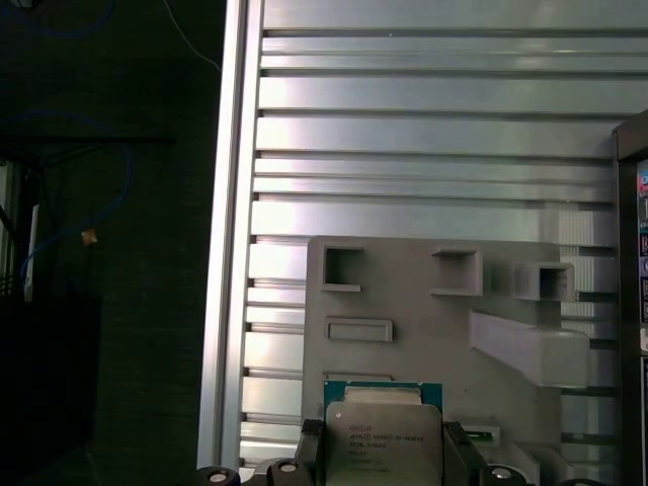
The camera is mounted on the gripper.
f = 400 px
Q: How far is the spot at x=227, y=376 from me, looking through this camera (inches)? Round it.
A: 14
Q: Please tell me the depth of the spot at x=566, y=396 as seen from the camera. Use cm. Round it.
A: 34
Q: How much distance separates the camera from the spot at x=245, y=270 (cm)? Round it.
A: 36
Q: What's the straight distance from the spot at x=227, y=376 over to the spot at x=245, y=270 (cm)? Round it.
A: 10
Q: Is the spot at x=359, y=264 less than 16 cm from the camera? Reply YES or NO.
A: NO
